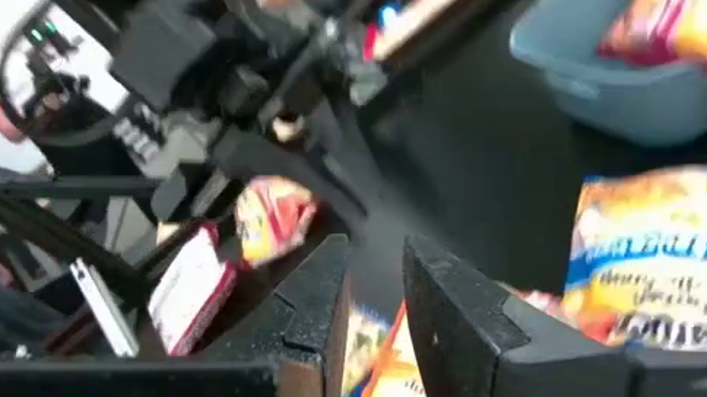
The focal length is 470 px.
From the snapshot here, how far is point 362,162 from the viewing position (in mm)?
243

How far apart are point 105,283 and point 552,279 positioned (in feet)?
1.807

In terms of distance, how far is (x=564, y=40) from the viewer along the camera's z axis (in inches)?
15.18

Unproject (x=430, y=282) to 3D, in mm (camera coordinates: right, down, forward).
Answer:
(13, 15, 84)

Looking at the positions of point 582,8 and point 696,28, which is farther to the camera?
point 582,8

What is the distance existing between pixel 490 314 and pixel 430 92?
49.5 centimetres

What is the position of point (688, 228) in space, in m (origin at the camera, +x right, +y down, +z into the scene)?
(0.171, 0.015, 0.246)

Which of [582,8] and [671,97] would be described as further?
[582,8]

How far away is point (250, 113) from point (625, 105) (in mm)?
232

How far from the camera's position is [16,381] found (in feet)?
0.111

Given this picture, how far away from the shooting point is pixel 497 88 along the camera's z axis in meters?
0.470

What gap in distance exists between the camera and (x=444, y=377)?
0.080 m

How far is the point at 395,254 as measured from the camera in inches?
16.36

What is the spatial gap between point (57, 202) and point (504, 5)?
0.632m

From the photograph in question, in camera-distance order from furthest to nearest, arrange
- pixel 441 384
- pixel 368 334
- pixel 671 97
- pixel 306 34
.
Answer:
pixel 368 334, pixel 671 97, pixel 306 34, pixel 441 384

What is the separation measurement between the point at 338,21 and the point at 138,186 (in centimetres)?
42.9

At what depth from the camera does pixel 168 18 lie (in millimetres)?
197

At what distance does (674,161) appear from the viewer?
1.025ft

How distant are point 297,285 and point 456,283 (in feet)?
0.087

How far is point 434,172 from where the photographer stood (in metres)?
0.451

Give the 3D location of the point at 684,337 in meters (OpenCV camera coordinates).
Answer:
(0.150, 0.063, 0.221)

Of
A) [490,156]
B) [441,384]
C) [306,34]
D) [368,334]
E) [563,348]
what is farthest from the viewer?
[490,156]

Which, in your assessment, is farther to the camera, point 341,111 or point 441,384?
point 341,111
